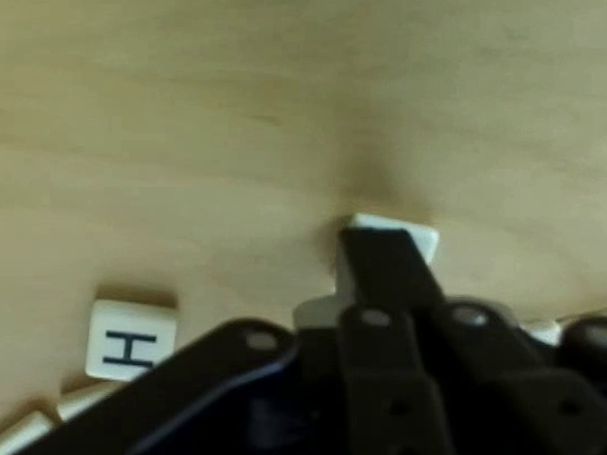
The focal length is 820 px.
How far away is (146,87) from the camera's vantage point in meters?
0.155

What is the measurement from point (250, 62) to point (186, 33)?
1.3 centimetres

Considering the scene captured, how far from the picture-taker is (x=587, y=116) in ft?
0.558

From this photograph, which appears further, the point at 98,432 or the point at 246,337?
the point at 246,337

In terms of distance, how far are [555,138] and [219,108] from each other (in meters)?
0.069

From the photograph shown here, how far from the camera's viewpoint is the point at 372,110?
163mm

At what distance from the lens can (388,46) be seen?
15.7 centimetres

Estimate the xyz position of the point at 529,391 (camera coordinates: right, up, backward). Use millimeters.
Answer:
(28, -20, -105)

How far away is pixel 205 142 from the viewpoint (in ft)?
0.532

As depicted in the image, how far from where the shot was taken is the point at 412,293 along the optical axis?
0.467 feet

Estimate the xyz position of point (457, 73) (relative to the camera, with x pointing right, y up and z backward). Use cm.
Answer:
(3.0, 3.0, -16.2)

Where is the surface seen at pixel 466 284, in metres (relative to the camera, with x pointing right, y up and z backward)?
(0.036, -0.012, -0.186)

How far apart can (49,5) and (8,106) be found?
0.072ft

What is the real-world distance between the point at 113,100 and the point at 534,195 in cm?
9.0

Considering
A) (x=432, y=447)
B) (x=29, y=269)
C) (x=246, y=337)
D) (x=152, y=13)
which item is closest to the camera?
(x=432, y=447)

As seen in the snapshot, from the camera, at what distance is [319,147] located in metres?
0.166

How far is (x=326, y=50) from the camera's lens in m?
0.156

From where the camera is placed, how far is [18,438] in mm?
191

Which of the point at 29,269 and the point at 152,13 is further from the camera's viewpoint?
the point at 29,269

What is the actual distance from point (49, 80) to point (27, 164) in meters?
0.019

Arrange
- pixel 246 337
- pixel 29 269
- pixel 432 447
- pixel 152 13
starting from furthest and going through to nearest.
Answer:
pixel 29 269 → pixel 152 13 → pixel 246 337 → pixel 432 447

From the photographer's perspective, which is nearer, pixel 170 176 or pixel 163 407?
pixel 163 407

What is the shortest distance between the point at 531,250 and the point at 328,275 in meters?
0.045
